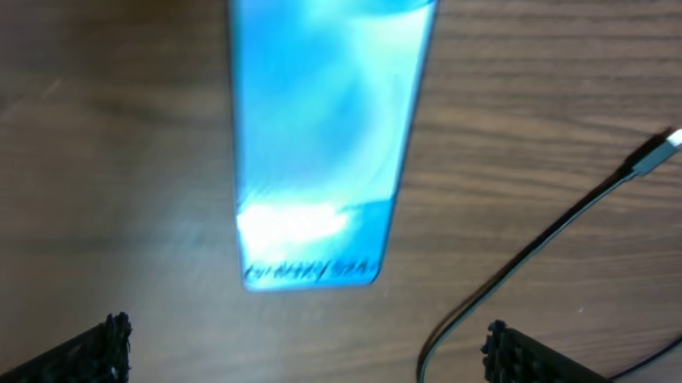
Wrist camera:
> how should the end effector move to reach the phone at pixel (327, 53), relative to itself
Round it.
Roughly 1 cm to the right, 6 cm up and 8 cm forward.
